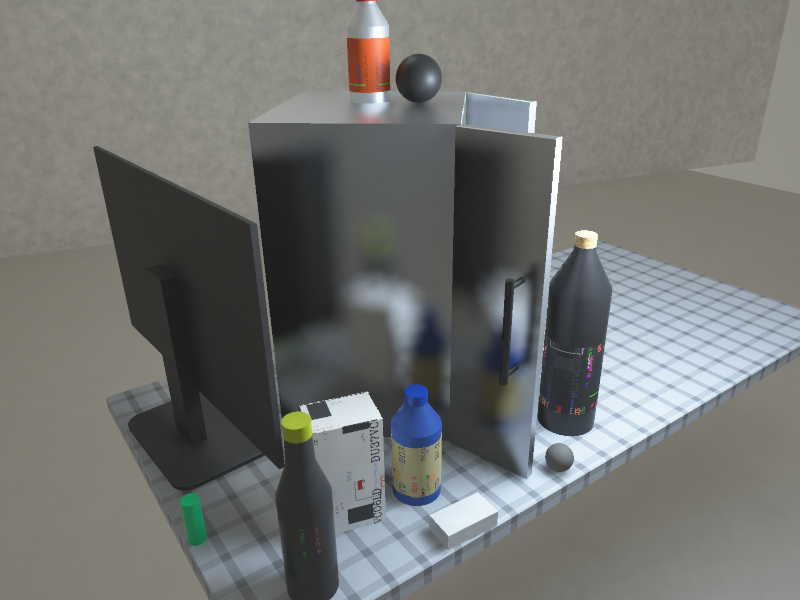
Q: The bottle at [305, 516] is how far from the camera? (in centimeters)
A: About 67.0 cm.
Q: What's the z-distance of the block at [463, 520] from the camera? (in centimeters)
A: About 80.8 cm.
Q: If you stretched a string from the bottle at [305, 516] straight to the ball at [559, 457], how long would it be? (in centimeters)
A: About 39.3 cm.
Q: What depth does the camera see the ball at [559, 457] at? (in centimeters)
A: About 90.1 cm.
